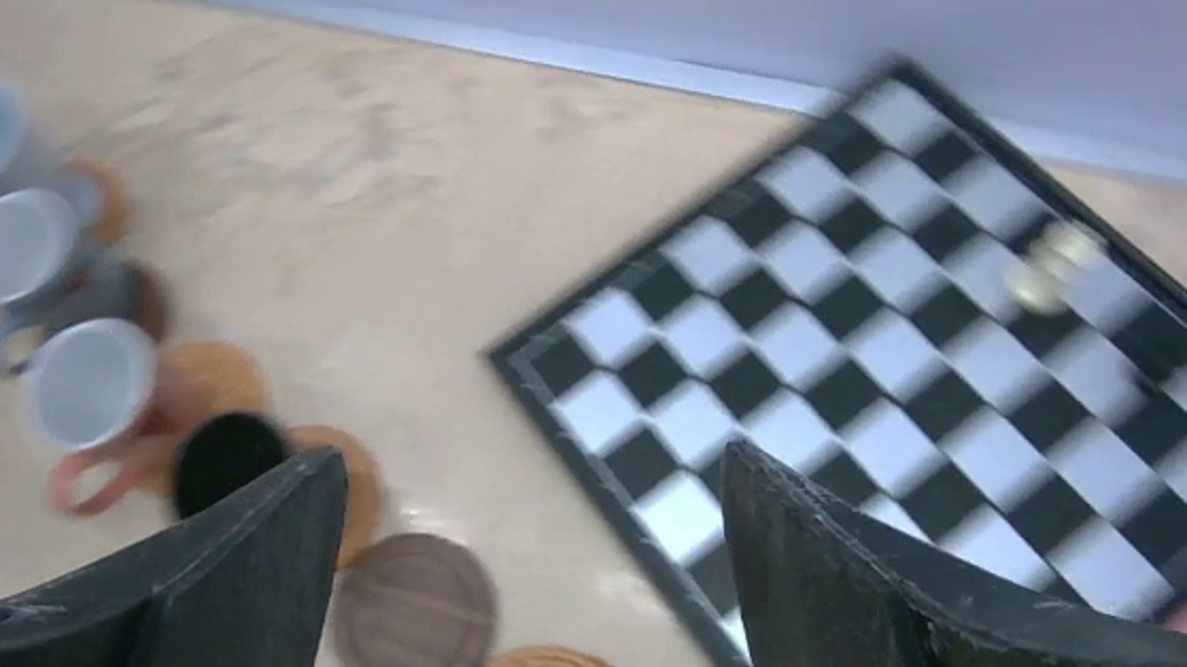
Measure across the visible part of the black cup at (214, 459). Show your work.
Real span ≈ 5.5 cm
Endpoints: (173, 485), (273, 425)
Apparent span = √((273 − 173)² + (485 − 425)²) = 117 px
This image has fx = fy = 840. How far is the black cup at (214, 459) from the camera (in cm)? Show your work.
Depth = focal length × real span / apparent span = 840 × 5.5 / 117 = 39.5 cm
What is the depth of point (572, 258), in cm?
51.1
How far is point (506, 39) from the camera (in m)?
0.577
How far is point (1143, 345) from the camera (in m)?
0.426
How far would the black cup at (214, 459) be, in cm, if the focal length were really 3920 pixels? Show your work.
Depth = focal length × real span / apparent span = 3920 × 5.5 / 117 = 184.3 cm
